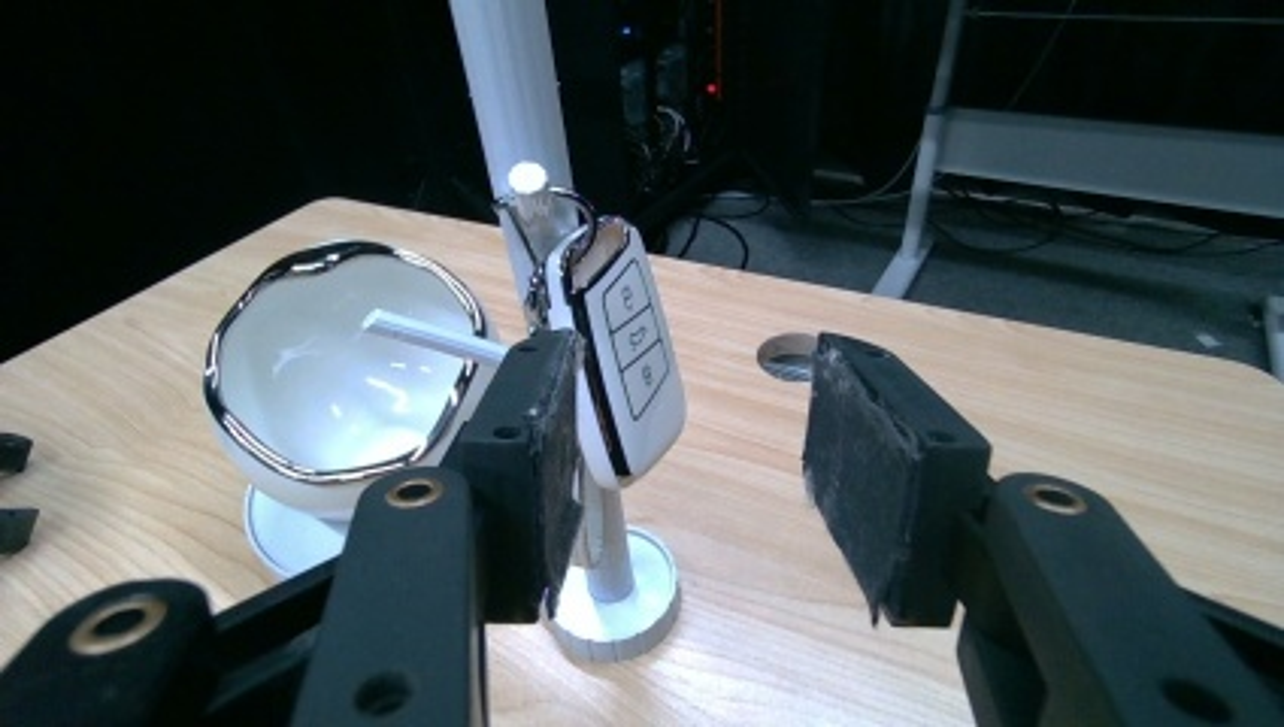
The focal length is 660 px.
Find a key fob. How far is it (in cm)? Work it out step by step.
Pixel: (604, 298)
Edge pixels: (586, 239), (645, 470)
Span in pixels = sqrt((645 - 586)**2 + (470 - 239)**2) = 238 px
Real span ~ 6.3 cm
Distance from the camera = focal length * real span / span in pixels = 660 * 6.3 / 238 = 17.5 cm
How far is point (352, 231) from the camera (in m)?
0.626
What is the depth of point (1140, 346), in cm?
39.0
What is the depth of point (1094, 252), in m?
1.627
